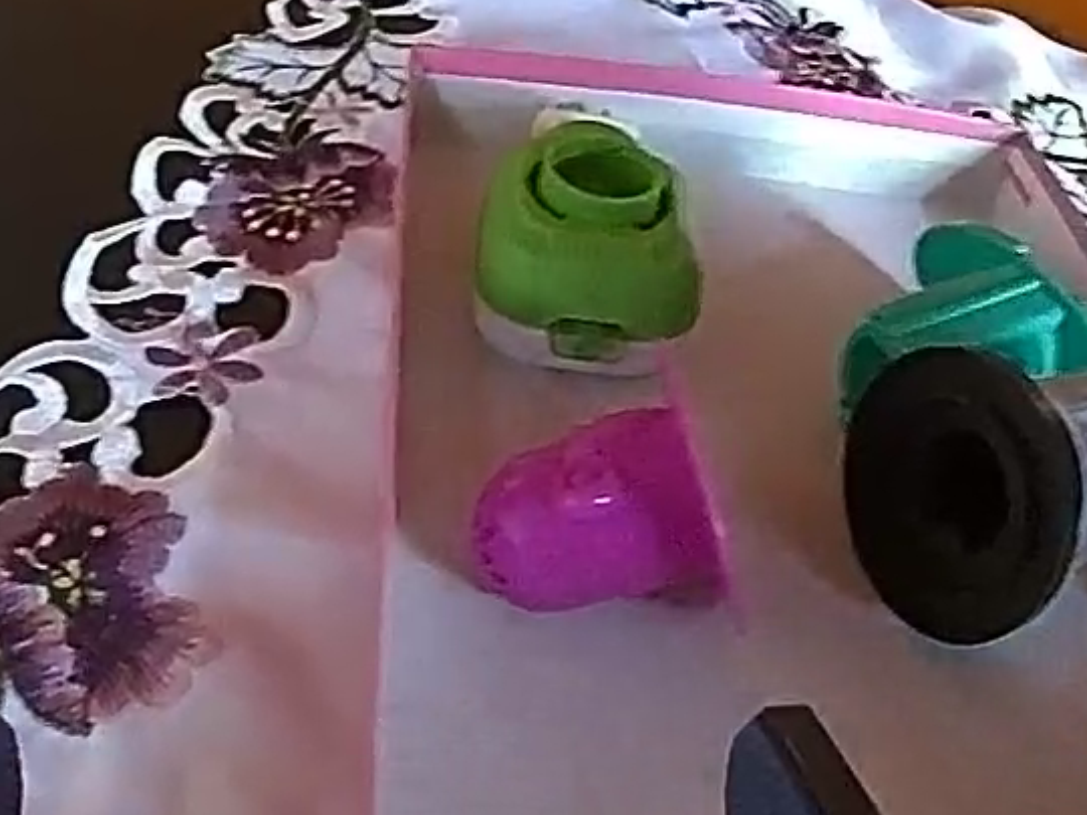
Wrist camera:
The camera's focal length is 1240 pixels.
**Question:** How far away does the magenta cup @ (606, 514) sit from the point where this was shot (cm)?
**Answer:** 21cm.

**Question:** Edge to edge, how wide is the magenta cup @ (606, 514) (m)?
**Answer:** 0.03m.

